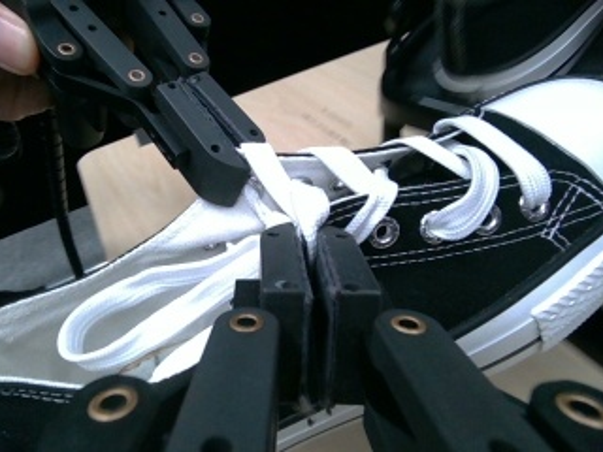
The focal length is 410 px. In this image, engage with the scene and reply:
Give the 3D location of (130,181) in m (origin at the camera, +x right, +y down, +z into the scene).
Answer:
(-0.185, -0.048, 0.428)

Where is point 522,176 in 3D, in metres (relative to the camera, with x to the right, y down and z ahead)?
(0.062, -0.014, 0.121)

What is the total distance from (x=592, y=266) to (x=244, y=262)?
9.2 centimetres

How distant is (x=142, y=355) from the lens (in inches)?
3.85

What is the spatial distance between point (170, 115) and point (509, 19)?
0.197m

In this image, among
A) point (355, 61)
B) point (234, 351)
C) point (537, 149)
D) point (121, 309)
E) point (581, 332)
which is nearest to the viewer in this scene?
point (234, 351)

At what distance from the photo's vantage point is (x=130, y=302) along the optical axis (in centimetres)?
10.8

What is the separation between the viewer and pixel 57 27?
138mm

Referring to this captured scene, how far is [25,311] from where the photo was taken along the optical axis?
0.118 metres

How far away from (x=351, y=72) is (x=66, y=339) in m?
0.526

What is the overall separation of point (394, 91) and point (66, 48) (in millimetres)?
206

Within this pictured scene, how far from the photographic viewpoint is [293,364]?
0.249 feet

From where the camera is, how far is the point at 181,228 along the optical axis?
123 millimetres

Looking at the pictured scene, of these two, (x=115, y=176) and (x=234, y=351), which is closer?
(x=234, y=351)

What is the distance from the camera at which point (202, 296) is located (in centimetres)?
10.5

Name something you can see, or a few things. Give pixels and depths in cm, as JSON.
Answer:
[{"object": "tongue", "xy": [210, 226], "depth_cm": 12.2}]

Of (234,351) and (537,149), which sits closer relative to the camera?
(234,351)

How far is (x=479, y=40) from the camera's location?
23.0 cm
